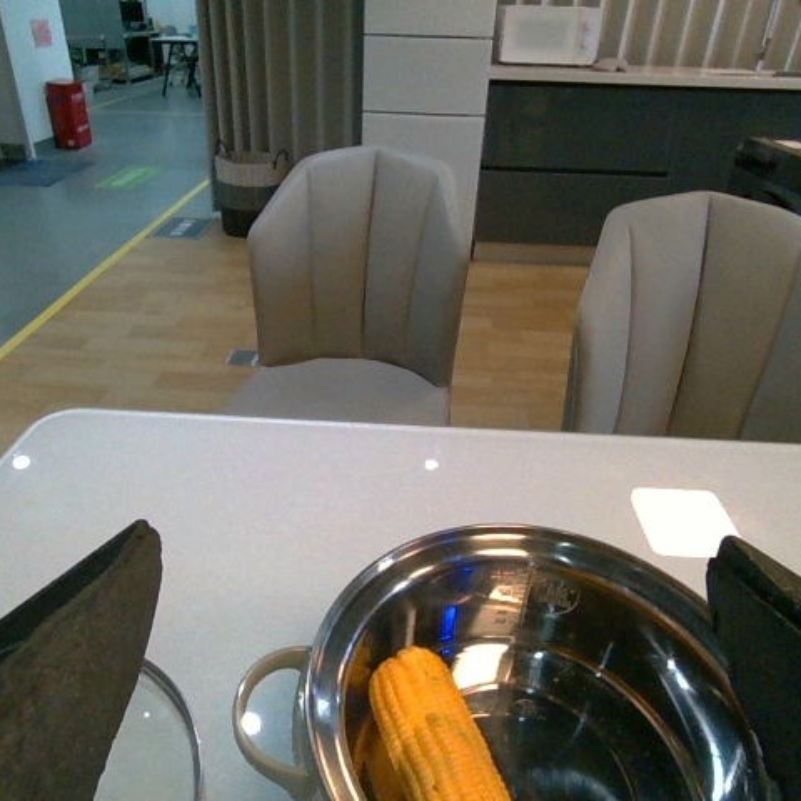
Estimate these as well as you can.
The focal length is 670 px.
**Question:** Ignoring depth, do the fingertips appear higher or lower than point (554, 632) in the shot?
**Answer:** The fingertips are higher in the shot.

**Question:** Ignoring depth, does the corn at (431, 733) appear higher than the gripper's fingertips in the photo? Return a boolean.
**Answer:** False.

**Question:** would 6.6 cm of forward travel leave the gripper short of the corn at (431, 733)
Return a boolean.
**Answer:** true

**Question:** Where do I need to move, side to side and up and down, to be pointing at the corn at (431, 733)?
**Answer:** Jog 2.2 cm right and 24.0 cm down.

